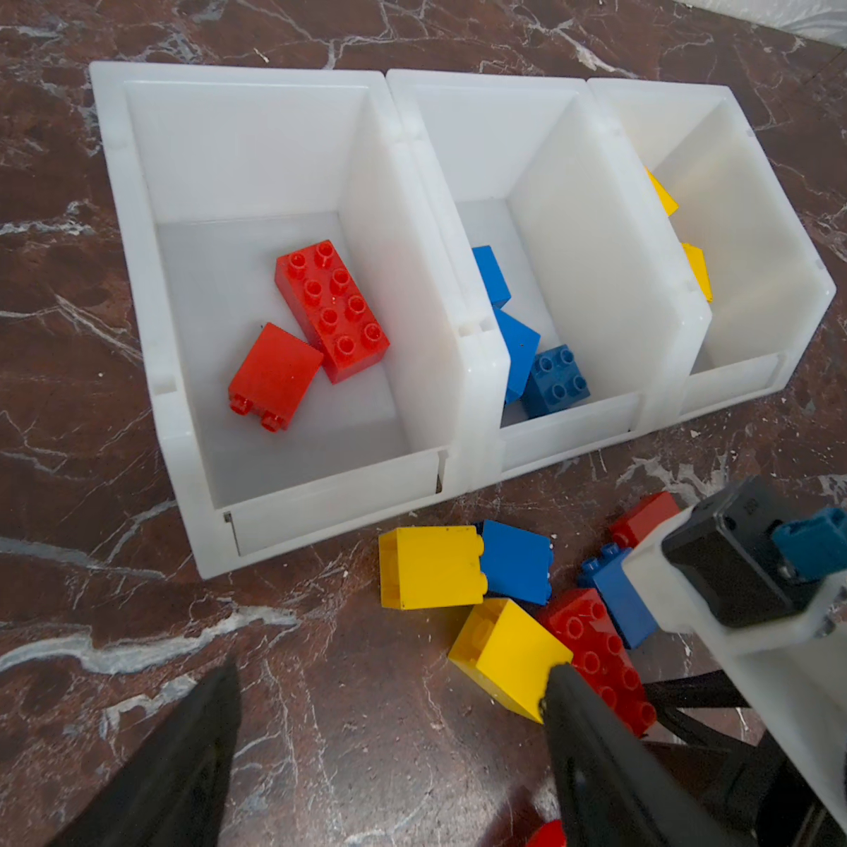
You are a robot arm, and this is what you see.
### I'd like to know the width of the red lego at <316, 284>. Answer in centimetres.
3.4 centimetres

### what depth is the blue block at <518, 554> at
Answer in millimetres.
240 millimetres

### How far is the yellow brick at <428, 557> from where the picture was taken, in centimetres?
21.0 centimetres

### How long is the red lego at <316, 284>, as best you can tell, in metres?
0.065 metres

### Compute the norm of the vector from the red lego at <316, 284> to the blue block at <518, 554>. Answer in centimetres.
16.3 centimetres

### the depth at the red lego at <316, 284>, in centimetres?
24.0 centimetres

